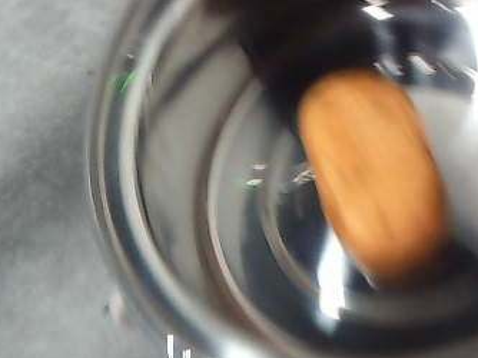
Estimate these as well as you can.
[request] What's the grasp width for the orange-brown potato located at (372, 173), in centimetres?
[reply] 4.9 cm
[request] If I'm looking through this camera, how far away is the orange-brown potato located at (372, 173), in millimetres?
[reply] 269 mm
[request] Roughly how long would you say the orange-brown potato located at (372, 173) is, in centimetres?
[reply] 9.9 cm
